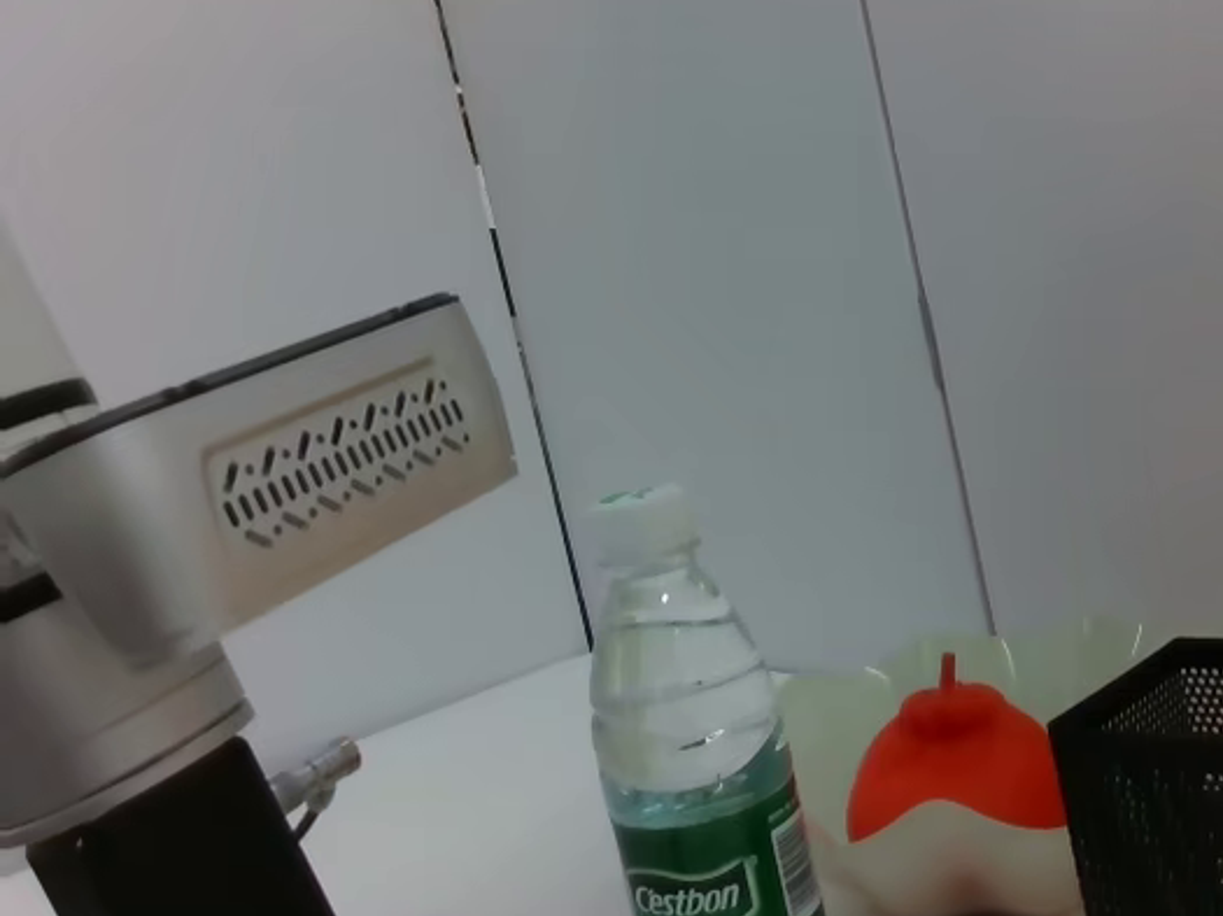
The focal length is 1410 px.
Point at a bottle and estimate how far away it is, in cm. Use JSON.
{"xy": [695, 791], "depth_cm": 42.2}
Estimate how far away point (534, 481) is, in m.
1.011
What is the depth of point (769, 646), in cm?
86.4
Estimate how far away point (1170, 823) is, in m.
0.337
